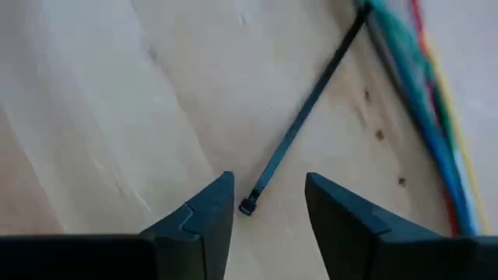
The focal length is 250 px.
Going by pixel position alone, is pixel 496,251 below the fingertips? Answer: yes
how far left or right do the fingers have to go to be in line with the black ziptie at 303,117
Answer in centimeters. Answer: right: 1.7
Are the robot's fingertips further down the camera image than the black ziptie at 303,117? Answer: yes
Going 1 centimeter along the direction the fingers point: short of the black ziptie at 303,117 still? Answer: yes
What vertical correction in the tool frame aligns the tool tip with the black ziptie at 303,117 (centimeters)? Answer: up: 2.1
